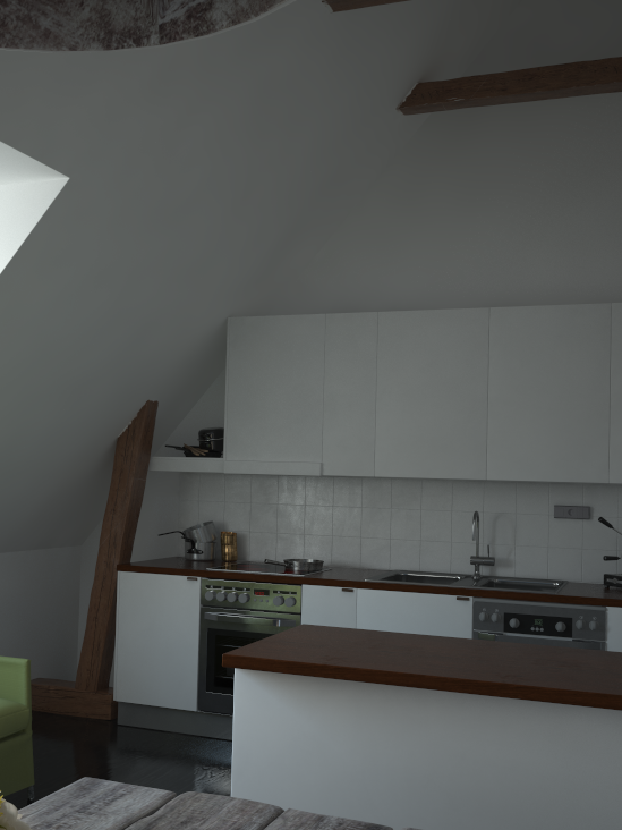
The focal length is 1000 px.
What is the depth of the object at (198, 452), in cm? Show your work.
Edge pixels: (168, 447), (222, 455)
Actual span ≈ 33.2 cm
Span in the image = sqrt((222 - 168)^2 + (455 - 447)^2) = 55 px
Depth = focal length * actual span / span in the image = 1000 * 33.2 / 55 = 603.6 cm
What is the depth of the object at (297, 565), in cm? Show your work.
Edge pixels: (263, 562), (323, 562)
Actual span ≈ 34.3 cm
Span in the image = 323 - 263 = 60 px
Depth = focal length * actual span / span in the image = 1000 * 34.3 / 60 = 571.7 cm
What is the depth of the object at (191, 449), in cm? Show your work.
Edge pixels: (164, 446), (222, 454)
Actual span ≈ 35.8 cm
Span in the image = sqrt((222 - 164)^2 + (454 - 446)^2) = 59 px
Depth = focal length * actual span / span in the image = 1000 * 35.8 / 59 = 606.8 cm
